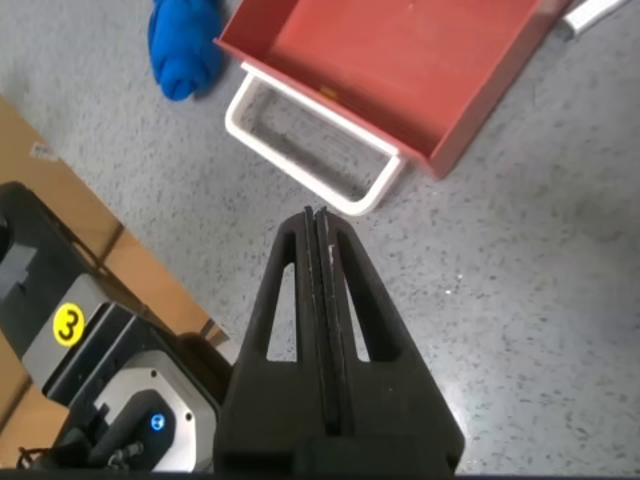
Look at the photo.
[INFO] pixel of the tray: 396,60
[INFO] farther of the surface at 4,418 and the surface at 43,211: the surface at 4,418
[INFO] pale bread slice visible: false
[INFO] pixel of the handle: 312,143
